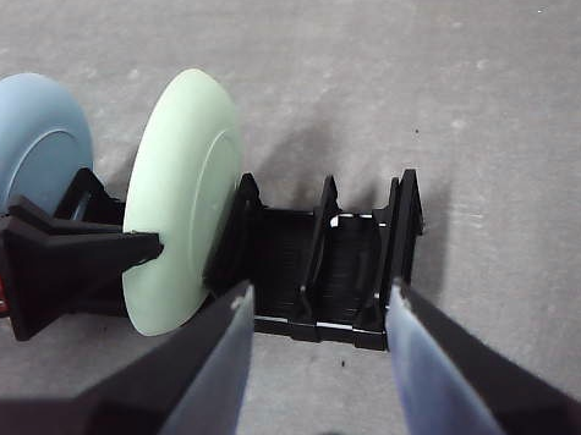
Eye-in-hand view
(1) What's the distance to the green plate from the camera position (centimetres)?
Solution: 33.8
(2) the depth at the blue plate (centimetres)?
Solution: 41.2
(3) Where in the image do you see the rack, and how far from the camera (in centimetres)?
Solution: x=336, y=264, 47.2 centimeters
